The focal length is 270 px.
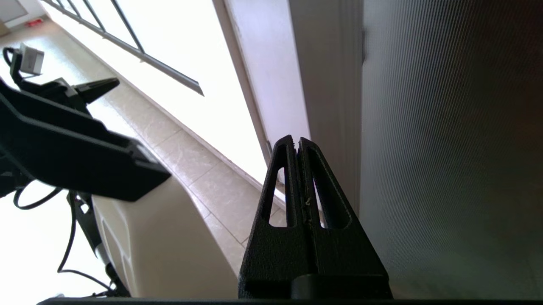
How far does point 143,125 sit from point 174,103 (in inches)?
24.54

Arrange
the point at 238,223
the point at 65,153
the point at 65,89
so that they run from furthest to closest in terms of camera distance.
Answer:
the point at 238,223 > the point at 65,89 > the point at 65,153

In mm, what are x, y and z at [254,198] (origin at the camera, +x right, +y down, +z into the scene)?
(-104, 275, 1623)

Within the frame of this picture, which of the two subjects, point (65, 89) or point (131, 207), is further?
point (65, 89)

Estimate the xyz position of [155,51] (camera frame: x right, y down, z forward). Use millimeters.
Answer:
(-811, -702, 1923)

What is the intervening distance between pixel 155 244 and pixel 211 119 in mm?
1356

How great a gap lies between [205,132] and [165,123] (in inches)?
28.27

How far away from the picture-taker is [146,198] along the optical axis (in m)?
0.26

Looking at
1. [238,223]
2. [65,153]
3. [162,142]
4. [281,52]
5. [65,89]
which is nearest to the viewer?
[65,153]

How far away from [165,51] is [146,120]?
962mm

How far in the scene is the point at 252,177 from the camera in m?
1.63

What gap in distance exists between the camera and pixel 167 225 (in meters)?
0.25

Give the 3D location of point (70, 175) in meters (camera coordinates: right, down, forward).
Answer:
(-0.157, 0.018, 0.213)

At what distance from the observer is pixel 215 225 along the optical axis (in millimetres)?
1556

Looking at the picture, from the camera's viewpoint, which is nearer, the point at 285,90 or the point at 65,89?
the point at 65,89

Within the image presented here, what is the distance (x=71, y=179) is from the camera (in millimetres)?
215

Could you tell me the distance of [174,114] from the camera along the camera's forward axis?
2260 millimetres

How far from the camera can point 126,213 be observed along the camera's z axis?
0.25m

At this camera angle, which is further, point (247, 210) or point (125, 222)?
point (247, 210)

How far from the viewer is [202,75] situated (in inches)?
49.68

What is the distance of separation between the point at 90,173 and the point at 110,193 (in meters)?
0.03

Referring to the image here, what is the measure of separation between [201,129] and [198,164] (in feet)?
0.82

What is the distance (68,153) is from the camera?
0.21m
